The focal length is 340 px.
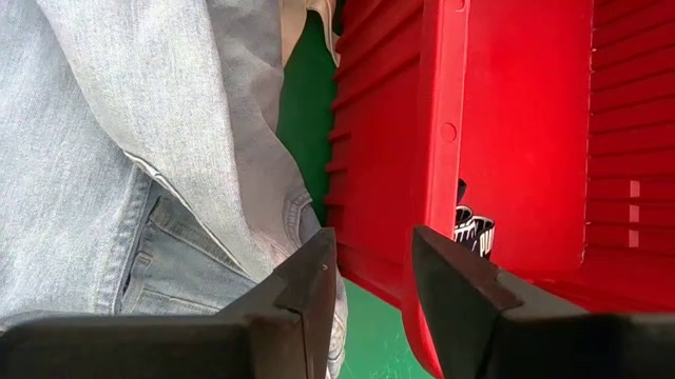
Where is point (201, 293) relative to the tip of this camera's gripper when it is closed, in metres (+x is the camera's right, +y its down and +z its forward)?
(-0.112, 0.058, 0.145)

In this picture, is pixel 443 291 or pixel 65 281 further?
pixel 65 281

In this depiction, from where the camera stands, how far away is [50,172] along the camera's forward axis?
0.694 feet

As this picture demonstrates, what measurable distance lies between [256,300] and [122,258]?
8.25 inches

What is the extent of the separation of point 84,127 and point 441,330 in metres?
0.243

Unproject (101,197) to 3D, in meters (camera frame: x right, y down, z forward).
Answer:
(-0.157, 0.004, 0.225)

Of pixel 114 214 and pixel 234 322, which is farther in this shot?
pixel 114 214

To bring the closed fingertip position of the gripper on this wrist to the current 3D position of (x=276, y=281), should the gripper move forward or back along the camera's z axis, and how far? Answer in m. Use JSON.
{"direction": "back", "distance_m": 0.040}

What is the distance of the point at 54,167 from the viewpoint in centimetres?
21.2

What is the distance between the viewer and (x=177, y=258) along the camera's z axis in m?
0.247

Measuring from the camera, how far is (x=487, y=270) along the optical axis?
7.3cm

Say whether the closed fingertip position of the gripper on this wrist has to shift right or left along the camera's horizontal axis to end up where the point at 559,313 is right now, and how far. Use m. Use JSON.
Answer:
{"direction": "right", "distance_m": 0.026}

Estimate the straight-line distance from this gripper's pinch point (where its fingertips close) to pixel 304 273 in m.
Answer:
0.041

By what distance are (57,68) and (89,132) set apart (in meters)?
0.041

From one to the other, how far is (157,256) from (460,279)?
22.9 cm

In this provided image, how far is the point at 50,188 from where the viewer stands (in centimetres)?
21.2

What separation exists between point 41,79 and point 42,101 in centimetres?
1.4

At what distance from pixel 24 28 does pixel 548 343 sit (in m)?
0.298

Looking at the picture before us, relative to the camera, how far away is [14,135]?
205 millimetres

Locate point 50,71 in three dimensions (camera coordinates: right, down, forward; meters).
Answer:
(-0.179, -0.074, 0.210)

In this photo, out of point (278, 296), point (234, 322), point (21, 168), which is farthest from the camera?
point (21, 168)

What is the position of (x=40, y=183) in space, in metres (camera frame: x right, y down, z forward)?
(-0.185, -0.004, 0.210)

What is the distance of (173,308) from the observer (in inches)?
9.73

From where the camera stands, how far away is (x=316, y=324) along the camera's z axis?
0.228 feet

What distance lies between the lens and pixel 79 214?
220 millimetres

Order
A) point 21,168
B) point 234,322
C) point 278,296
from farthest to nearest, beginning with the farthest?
point 21,168 > point 278,296 > point 234,322
